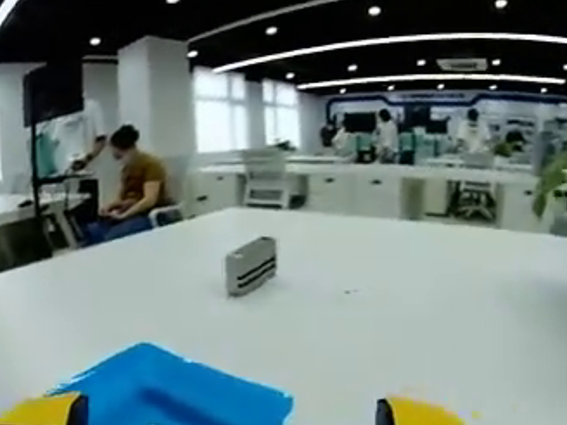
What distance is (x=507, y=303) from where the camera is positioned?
0.470m

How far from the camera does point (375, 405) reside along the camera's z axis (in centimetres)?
29.7

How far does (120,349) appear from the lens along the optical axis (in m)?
0.388

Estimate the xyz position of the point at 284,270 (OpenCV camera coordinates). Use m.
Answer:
(0.003, 0.107, 0.671)

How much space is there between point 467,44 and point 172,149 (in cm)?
441.7

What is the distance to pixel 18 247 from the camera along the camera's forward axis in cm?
209.0

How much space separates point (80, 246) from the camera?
204.8 centimetres

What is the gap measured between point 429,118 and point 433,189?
150.4 cm

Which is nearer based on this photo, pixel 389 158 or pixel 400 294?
pixel 400 294

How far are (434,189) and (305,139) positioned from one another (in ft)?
8.942

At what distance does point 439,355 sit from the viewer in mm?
368

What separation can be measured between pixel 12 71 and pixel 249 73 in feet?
11.729

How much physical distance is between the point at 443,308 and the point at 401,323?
0.082 metres

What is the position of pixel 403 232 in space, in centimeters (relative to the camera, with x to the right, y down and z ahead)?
(31.1, 4.9, 90.6)

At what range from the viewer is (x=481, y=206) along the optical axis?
4160 millimetres

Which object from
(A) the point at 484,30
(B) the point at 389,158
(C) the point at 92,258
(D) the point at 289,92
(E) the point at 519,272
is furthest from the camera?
(D) the point at 289,92

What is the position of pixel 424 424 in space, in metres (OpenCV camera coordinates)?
(0.059, 0.082, 0.120)

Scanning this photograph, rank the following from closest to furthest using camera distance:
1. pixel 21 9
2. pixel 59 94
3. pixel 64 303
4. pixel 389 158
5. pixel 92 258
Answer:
pixel 64 303
pixel 92 258
pixel 59 94
pixel 21 9
pixel 389 158

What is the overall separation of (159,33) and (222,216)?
3.642 meters

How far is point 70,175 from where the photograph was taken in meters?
1.754

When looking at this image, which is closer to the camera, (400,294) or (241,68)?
(400,294)

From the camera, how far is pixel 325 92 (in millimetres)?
6143

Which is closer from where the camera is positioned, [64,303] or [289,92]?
[64,303]
